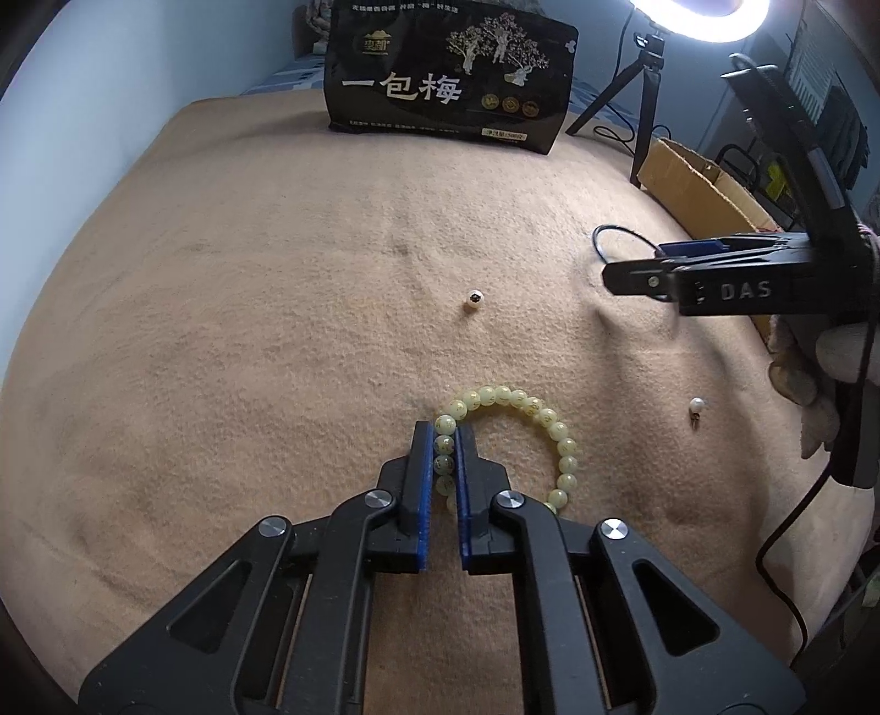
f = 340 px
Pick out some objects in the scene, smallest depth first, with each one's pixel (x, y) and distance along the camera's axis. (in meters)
- small pearl earring: [696, 406], 0.144 m
- small pearl earring: [474, 300], 0.163 m
- cardboard box: [703, 198], 0.226 m

